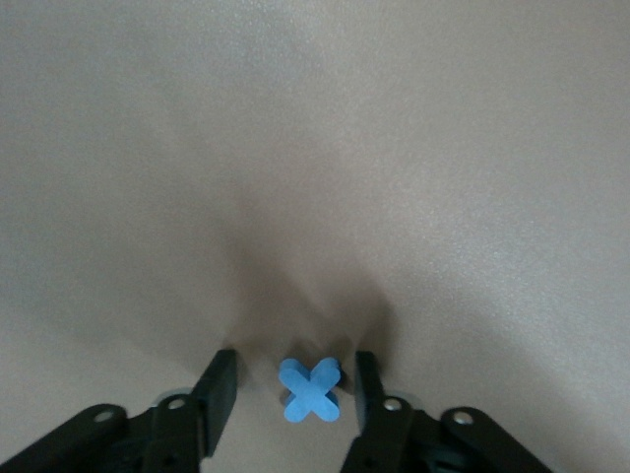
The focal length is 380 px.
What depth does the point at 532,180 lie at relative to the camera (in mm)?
139

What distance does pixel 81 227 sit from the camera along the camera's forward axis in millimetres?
145

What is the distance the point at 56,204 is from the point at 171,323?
0.063 m

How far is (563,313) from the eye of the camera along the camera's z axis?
148 mm

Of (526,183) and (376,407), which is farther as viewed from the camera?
(526,183)

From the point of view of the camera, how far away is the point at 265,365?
15.4cm

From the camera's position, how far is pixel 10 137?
13.9 cm

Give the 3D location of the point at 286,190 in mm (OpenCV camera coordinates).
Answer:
(-12, -18, 141)

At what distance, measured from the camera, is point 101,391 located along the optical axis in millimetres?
158

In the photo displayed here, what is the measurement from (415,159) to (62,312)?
150mm

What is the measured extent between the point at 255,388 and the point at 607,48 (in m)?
0.180

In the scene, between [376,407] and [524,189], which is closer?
[376,407]

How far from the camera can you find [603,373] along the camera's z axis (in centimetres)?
15.3

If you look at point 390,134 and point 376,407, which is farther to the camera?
point 390,134

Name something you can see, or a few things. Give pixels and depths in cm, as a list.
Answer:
- blue x-shaped letter (312, 391): 14.8 cm

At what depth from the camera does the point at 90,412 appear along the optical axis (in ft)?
0.351

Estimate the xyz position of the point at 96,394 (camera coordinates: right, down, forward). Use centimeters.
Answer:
(-9.2, 6.4, 15.8)

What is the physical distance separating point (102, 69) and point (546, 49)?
15.5cm
